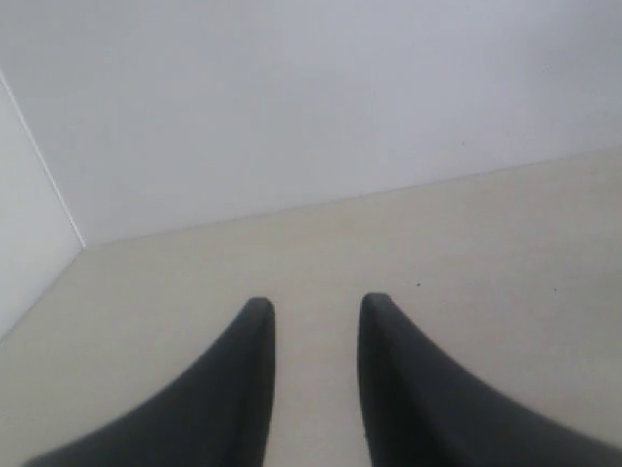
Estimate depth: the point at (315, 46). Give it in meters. 0.625 m
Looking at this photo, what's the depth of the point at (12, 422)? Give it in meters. 0.477 m
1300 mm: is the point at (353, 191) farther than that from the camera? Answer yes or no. No
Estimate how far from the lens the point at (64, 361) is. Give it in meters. 0.541 m
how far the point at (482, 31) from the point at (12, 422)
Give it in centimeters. 62.0 cm
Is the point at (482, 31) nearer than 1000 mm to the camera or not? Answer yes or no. Yes
